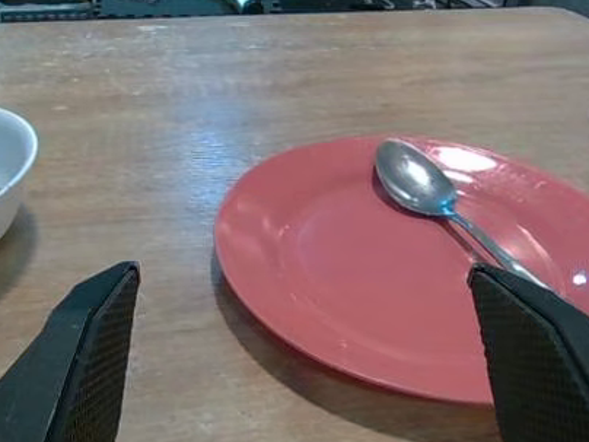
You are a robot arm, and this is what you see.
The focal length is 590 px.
What depth would a depth sensor at the camera report for the spot at (150, 172) (mm)? Digits only.
=> 349
What depth would a depth sensor at the camera report for the spot at (400, 199) (mm)? Digits only.
=> 324
What depth would a depth sensor at the camera report for the spot at (92, 436) (mm)? Digits only.
=> 78
What depth would a depth sensor at the camera report for the spot at (508, 311) (mm)? Digits only.
=> 99
What depth would a depth sensor at the camera report for the spot at (373, 250) (mm)? Digits only.
=> 288
What depth would a depth sensor at the camera report for the spot at (420, 369) (mm)? Digits only.
=> 220
Estimate the distance between the camera and the spot at (438, 203). Measure in mm. Digits only.
=> 318
